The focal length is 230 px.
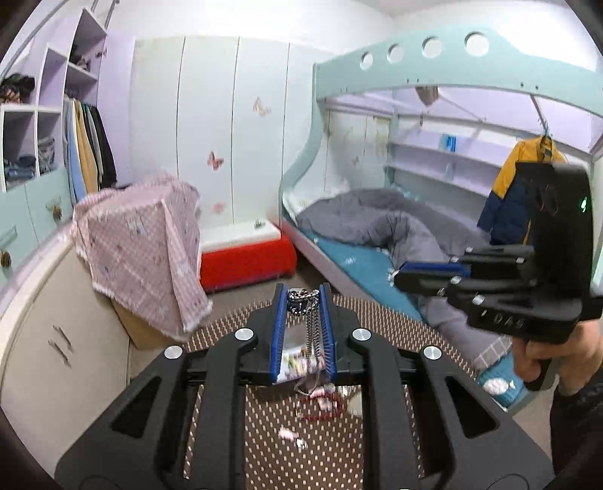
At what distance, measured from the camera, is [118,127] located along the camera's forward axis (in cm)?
100.9

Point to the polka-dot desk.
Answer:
(271, 445)

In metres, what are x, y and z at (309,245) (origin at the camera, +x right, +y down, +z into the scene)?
(0.045, 0.080, 1.474)

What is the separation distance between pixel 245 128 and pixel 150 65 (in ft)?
2.909

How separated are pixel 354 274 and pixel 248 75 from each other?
149.2 cm

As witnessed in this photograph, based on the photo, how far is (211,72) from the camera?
1225mm

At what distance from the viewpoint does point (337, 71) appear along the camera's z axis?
1.279 metres

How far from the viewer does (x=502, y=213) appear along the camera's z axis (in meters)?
1.037

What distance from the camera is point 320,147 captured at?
1.819m

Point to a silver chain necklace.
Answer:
(302, 298)

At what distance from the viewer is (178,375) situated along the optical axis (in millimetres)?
56

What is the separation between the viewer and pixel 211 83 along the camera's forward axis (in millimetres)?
1264

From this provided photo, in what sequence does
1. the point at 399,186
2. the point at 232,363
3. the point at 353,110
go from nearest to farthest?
the point at 232,363
the point at 353,110
the point at 399,186

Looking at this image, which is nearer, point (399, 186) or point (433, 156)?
point (433, 156)

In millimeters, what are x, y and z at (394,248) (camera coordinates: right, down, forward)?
(508, 83, 1224)

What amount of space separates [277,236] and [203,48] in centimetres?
147.2

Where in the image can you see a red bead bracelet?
[320, 413]

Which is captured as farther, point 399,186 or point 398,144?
point 399,186

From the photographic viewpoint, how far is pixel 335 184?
201.2cm

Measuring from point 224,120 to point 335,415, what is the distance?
66.04 inches
